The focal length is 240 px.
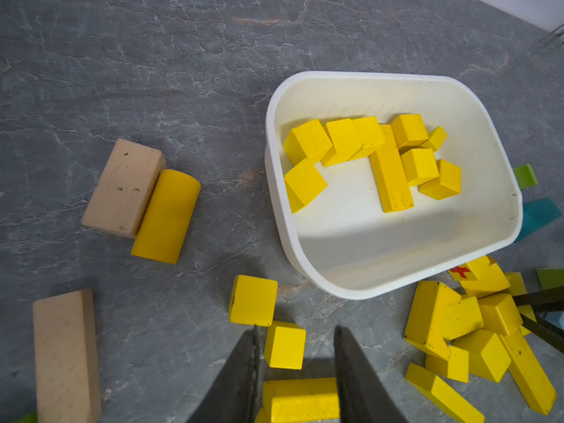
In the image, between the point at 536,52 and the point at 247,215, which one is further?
the point at 536,52

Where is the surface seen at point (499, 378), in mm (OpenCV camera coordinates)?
(201, 144, 212)

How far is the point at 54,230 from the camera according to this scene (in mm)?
173

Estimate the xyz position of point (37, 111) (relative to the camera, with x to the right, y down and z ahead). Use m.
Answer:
(-0.184, -0.071, 0.186)

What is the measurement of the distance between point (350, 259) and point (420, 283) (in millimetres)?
81

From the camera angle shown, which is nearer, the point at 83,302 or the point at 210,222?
the point at 83,302

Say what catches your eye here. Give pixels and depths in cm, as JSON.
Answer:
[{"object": "cube", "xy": [285, 353], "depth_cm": 17.2}, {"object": "bar", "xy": [300, 398], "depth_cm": 16.4}, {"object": "tub", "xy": [390, 249], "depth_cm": 24.6}]

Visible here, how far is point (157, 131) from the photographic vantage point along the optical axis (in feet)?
0.68

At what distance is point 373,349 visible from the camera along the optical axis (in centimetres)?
21.7

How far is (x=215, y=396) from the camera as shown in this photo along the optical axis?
0.209ft

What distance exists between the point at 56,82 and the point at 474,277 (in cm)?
41.0

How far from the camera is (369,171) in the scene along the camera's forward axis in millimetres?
257

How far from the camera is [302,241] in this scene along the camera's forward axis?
8.67 inches

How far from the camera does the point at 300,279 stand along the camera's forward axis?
0.699ft

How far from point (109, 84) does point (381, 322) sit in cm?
31.3

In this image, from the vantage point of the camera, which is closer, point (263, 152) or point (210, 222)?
point (210, 222)

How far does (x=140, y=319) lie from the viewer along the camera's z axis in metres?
0.17

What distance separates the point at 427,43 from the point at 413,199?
248 mm
